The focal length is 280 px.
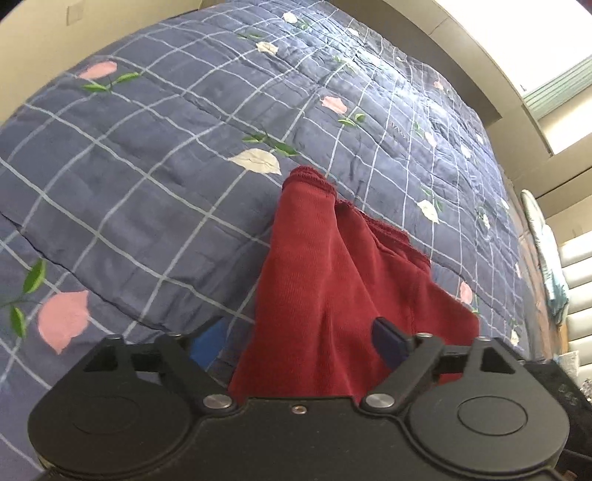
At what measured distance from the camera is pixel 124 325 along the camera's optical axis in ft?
0.529

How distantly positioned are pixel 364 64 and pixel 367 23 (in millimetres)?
1222

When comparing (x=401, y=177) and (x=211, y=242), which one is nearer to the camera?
(x=211, y=242)

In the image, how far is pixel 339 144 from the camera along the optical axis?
13.89 inches

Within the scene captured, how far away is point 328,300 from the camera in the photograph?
0.193 metres

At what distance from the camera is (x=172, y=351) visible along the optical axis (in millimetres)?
83

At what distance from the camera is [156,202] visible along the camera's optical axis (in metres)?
0.203

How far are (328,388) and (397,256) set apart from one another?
0.166 metres

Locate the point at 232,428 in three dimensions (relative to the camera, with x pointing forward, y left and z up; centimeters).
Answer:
(5.1, 1.4, -3.8)

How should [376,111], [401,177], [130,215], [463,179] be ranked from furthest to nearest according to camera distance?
[463,179] → [376,111] → [401,177] → [130,215]

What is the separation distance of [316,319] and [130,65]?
1.154ft

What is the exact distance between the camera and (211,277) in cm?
20.8

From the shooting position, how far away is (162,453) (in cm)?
3.9

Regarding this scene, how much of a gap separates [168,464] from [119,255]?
179 millimetres

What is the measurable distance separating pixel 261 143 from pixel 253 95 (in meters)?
0.084

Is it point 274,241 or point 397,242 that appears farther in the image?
point 397,242

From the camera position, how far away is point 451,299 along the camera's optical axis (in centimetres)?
26.7

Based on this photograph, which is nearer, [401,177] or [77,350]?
[77,350]

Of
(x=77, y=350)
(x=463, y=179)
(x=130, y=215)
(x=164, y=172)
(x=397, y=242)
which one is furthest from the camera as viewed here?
(x=463, y=179)

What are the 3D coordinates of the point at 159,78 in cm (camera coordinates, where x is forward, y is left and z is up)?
(24.3, 16.3, 20.7)

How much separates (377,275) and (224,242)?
0.476ft

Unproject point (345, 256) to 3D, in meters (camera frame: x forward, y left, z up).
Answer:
(0.225, -0.038, -0.001)

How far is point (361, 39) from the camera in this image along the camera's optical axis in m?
0.645
